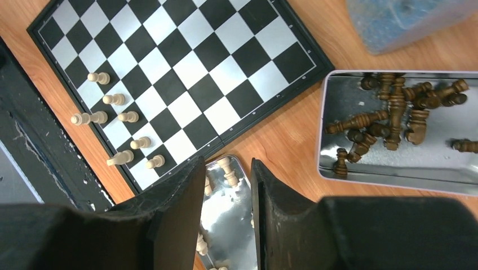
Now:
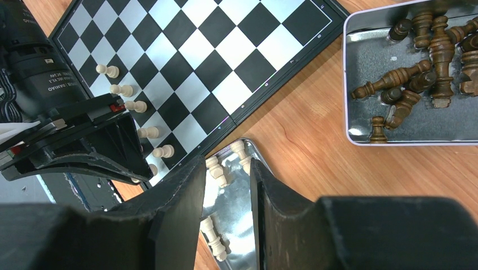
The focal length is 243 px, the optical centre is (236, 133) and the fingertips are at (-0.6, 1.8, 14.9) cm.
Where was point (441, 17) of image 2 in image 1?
[400, 78]
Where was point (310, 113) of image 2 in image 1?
[289, 139]
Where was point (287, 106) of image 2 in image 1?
[270, 130]
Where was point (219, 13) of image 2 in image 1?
[214, 39]
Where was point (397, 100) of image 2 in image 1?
[359, 141]
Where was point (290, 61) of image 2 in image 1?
[277, 95]
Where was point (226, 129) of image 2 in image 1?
[215, 147]
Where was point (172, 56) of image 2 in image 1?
[166, 73]
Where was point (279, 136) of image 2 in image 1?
[260, 155]
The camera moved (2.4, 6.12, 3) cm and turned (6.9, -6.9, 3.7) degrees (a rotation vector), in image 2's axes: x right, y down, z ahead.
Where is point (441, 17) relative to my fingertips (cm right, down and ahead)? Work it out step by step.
Same point in image 1: (400, 78)
Lens distortion: small
With the camera's turn undone = (400, 78) rotated by (-6.9, 6.9, -3.7) degrees = (438, 92)
Disparity in y = 92 - 17 = 75 px
Pixels from centre = 92 - 133 = -41 px
Depth = (focal length × move down - pixels from centre × move ahead) / disparity = (243 × 6.12 - (-41) × 3) / 75 = (1487.16 - (-123)) / 75 = 1610.16 / 75 = 21.5 cm
Right of the camera ≈ 18.3 cm
Down from the camera ≈ -10.4 cm
From the fingertips = (right, down, depth) - fingertips = (18.3, -10.4, 21.5) - (-0.6, 1.8, 14.9) = (18.9, -12.2, 6.6) cm
Would closing now pinch that exact spot? no
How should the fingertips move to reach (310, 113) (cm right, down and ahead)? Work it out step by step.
Same point in image 1: (289, 139)
Lens distortion: small
With the camera's turn undone = (289, 139) rotated by (-6.9, 6.9, -3.7) degrees = (323, 165)
Disparity in y = 165 - 113 = 52 px
Pixels from centre = 165 - 133 = 32 px
Depth = (focal length × move down - pixels from centre × move ahead) / disparity = (243 × 6.12 - 32 × 3) / 52 = (1487.16 - 96) / 52 = 1391.16 / 52 = 26.8 cm
Right of the camera = (x - centre x) × depth / focal length = (310 - 236) × 26.8 / 243 = 8.2 cm
Down from the camera = (y - centre y) × depth / focal length = (113 - 133) × 26.8 / 243 = -2.2 cm
From the fingertips = (right, down, depth) - fingertips = (8.2, -2.2, 26.8) - (-0.6, 1.8, 14.9) = (8.8, -4.0, 11.9) cm
Would closing now pinch that exact spot? no
